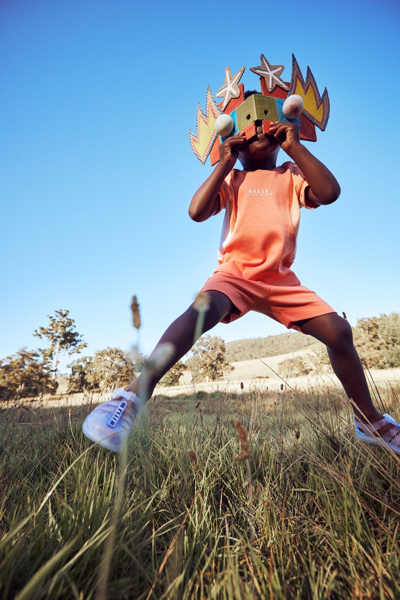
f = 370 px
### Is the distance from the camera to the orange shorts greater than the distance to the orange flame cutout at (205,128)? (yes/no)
no

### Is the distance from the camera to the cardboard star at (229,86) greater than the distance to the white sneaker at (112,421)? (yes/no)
yes

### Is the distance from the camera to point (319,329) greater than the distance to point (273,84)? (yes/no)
no

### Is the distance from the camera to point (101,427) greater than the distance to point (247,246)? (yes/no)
no

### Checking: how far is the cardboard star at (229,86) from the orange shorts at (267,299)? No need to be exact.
0.8 m

